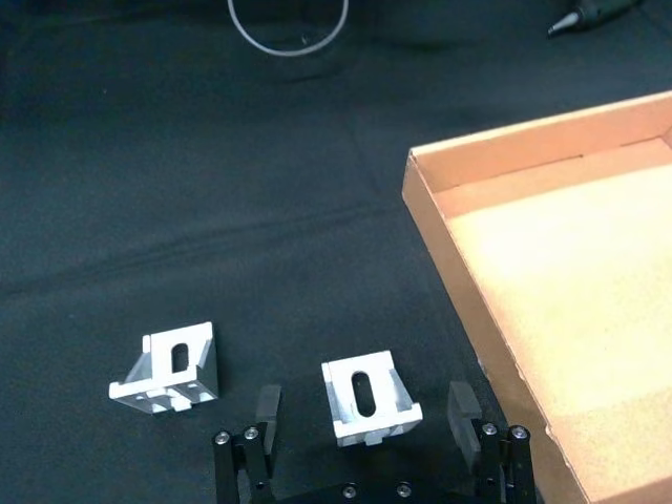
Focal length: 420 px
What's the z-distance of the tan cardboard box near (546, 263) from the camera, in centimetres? ~24.1 centimetres.
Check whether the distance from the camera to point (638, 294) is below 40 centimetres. Yes.
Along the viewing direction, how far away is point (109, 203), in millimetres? ~263 millimetres.
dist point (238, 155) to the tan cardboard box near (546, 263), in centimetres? ~20.7 centimetres.
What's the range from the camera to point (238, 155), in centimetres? ~28.3 centimetres.
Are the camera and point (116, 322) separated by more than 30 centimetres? No.
